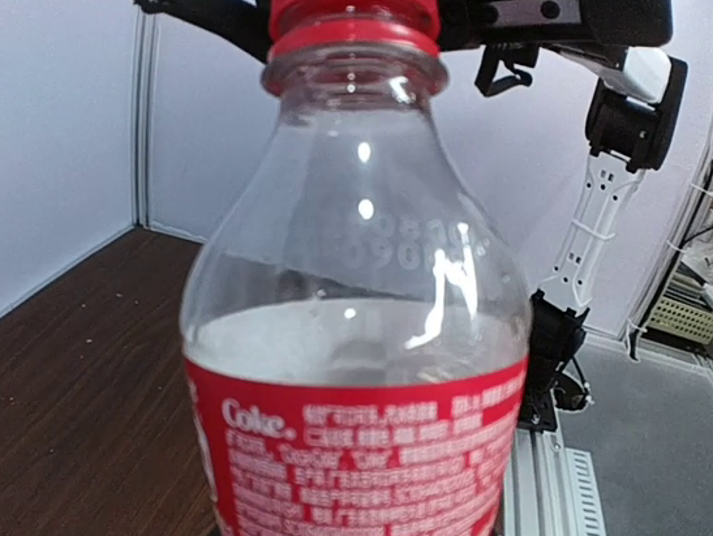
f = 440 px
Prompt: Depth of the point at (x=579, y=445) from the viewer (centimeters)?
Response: Maybe 48.9 cm.

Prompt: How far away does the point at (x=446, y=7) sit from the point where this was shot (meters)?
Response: Its depth is about 0.116 m.

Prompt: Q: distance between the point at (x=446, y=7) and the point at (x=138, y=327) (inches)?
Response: Straight line: 22.0 in.

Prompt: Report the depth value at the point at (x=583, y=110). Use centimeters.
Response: I'd estimate 60.8 cm.

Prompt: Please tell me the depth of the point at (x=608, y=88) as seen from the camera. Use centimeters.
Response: Its depth is about 39.7 cm.

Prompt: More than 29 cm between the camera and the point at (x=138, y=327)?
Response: yes

